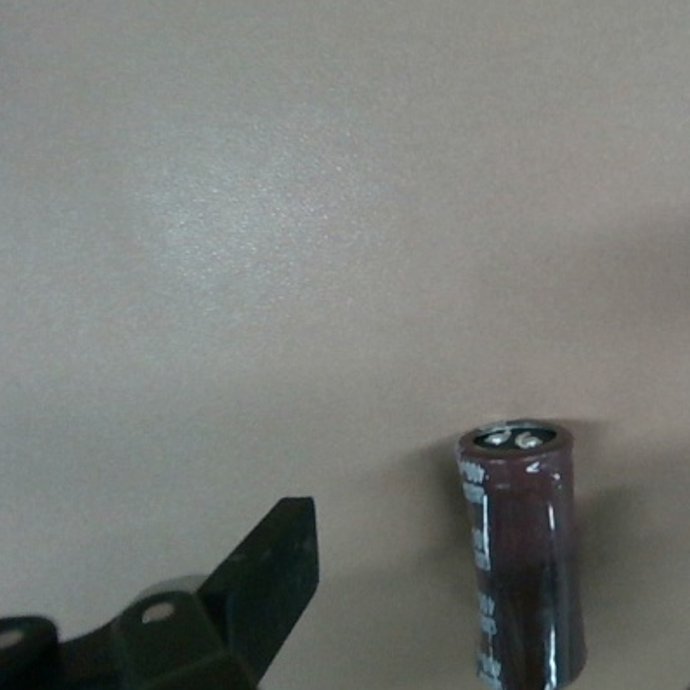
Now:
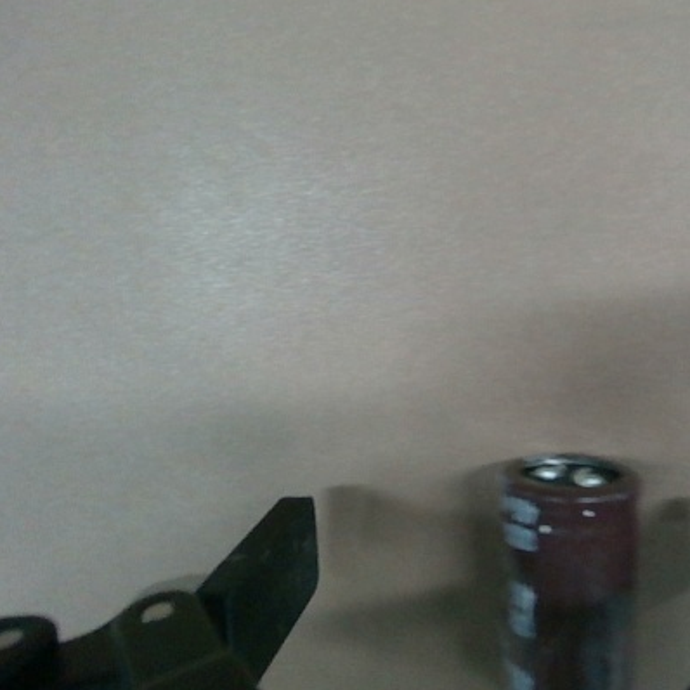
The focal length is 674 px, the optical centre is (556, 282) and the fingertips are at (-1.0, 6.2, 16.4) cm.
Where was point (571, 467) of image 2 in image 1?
[515, 431]
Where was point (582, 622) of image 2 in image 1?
[536, 582]
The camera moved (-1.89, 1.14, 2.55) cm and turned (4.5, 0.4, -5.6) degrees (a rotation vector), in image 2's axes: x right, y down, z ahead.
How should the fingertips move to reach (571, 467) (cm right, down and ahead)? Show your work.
Same point in image 1: (515, 431)
Lens distortion: small
Corrected for the turn = (515, 431) rotated by (-4.5, -0.4, 5.6) degrees = (492, 483)
Disparity in x = 492 - 571 = -79 px
Pixels from centre = 492 - 556 = -64 px
Depth = (focal length * move right - pixels from centre * move ahead) / disparity = (674 * (-1.89) - (-64) * 2.55) / (-79) = (-1273.86 - (-163.2)) / (-79) = -1110.66 / (-79) = 14.1 cm
Right of the camera = (x - centre x) * depth / focal length = (571 - 556) * 14.1 / 674 = 0.3 cm
Down from the camera = (y - centre y) * depth / focal length = (467 - 282) * 14.1 / 674 = 3.9 cm
From the fingertips = (right, down, depth) - fingertips = (0.3, 3.9, 14.1) - (-1.0, 6.2, 16.4) = (1.3, -2.3, -2.3) cm
Between the fingers? no
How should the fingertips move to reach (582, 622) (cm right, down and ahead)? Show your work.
Same point in image 1: (536, 582)
Lens distortion: small
Corrected for the turn = (536, 582) rotated by (-4.5, -0.4, 5.6) degrees = (497, 644)
Disparity in x = 497 - 582 = -85 px
Pixels from centre = 497 - 556 = -59 px
Depth = (focal length * move right - pixels from centre * move ahead) / disparity = (674 * (-1.89) - (-59) * 2.55) / (-85) = (-1273.86 - (-150.45)) / (-85) = -1123.41 / (-85) = 13.2 cm
Right of the camera = (x - centre x) * depth / focal length = (582 - 556) * 13.2 / 674 = 0.5 cm
Down from the camera = (y - centre y) * depth / focal length = (622 - 282) * 13.2 / 674 = 6.7 cm
From the fingertips = (right, down, depth) - fingertips = (0.5, 6.7, 13.2) - (-1.0, 6.2, 16.4) = (1.5, 0.5, -3.2) cm
Between the fingers? maybe
